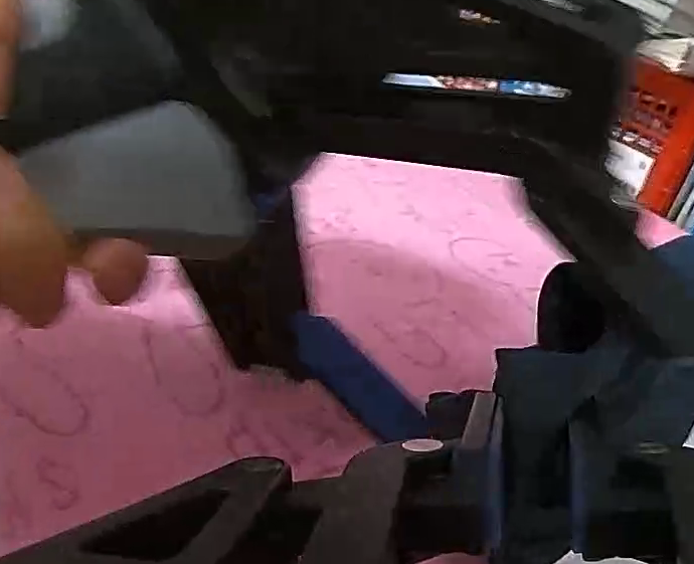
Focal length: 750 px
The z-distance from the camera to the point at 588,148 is 13.7cm.
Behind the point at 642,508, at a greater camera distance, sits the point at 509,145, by 5.8cm.
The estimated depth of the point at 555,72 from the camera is 13.2cm.
